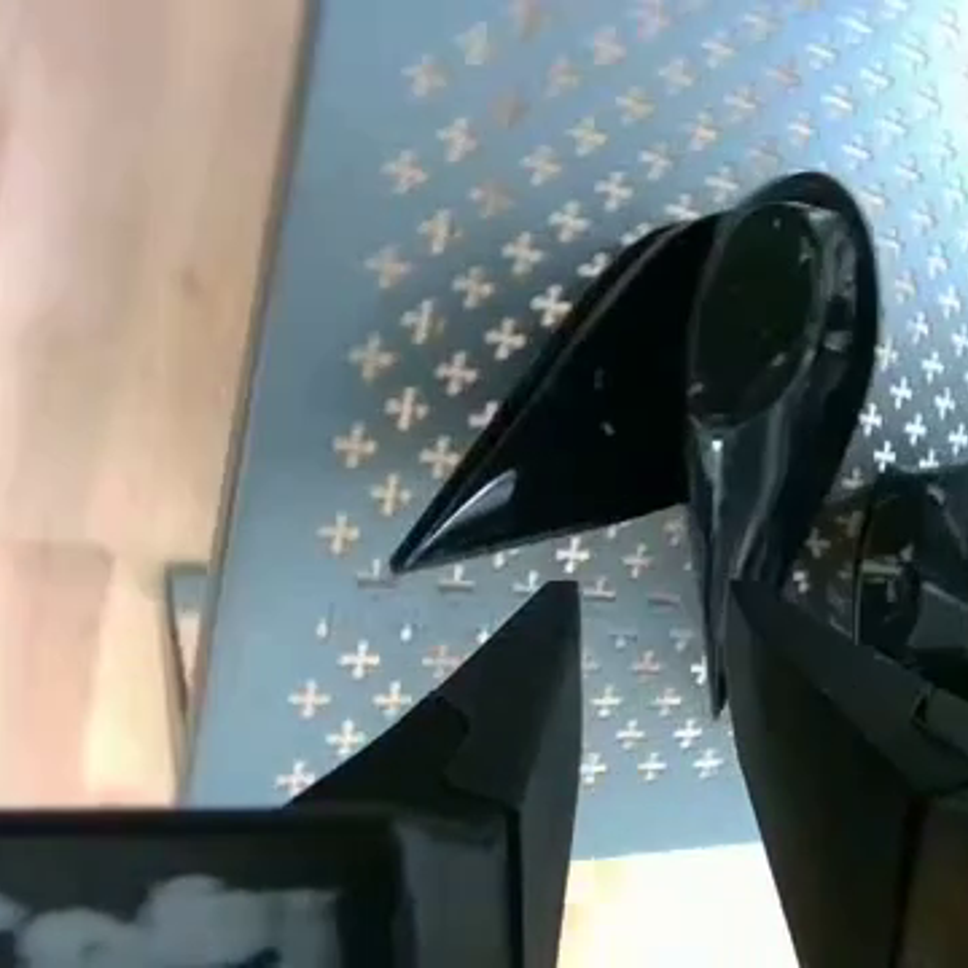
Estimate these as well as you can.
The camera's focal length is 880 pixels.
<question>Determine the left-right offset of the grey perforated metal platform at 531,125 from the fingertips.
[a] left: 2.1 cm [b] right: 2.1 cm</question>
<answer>[a]</answer>
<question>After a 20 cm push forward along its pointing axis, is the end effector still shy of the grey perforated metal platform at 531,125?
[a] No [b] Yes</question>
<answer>[a]</answer>
